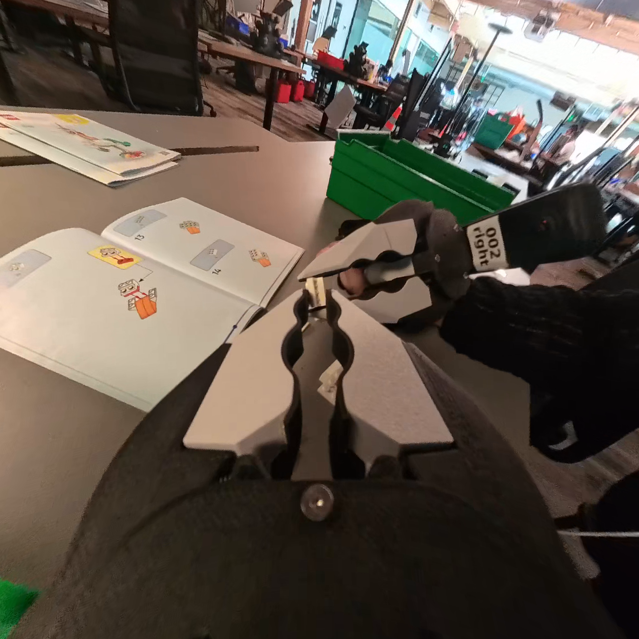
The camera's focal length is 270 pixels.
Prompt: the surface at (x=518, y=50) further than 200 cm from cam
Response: Yes.

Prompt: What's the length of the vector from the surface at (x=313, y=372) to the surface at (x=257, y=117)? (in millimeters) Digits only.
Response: 4485

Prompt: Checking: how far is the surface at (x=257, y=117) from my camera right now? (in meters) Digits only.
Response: 3.640

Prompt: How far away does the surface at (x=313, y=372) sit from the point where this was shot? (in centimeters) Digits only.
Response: 22.4

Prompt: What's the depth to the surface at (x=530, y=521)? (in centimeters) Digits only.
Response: 5.1

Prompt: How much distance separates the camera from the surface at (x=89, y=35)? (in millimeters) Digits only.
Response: 1387

